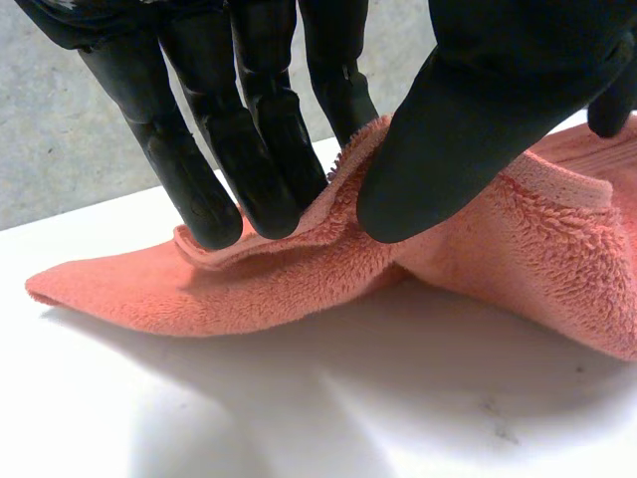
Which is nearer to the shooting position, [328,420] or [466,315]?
[328,420]

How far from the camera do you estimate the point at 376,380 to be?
20.2 cm

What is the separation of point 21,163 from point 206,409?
602 mm

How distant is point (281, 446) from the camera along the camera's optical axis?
175 mm

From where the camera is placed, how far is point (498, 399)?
7.08 inches

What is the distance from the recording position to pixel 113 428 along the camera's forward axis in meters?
0.20

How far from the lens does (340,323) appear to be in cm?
25.0

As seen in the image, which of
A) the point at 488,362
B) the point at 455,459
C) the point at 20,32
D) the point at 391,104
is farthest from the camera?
the point at 391,104

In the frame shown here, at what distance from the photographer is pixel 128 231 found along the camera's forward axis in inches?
19.34

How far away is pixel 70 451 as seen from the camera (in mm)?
191

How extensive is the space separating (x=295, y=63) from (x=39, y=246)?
0.54 m

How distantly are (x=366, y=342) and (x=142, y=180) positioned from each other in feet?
1.96

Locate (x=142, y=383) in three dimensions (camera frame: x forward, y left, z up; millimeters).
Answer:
(227, 103, -83)

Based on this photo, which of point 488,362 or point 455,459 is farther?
point 488,362

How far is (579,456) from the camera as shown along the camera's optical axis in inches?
5.93

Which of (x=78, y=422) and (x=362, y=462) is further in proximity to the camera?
(x=78, y=422)

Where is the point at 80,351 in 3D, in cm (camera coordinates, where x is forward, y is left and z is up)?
(26.8, 16.6, -7.5)

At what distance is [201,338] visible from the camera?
258 mm

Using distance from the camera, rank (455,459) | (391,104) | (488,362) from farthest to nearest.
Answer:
(391,104)
(488,362)
(455,459)

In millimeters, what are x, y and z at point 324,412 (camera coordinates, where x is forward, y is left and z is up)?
(189, -3, -83)

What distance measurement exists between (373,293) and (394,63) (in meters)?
0.76

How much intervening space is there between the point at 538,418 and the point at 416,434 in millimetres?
53

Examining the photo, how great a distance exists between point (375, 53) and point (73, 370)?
82.7cm
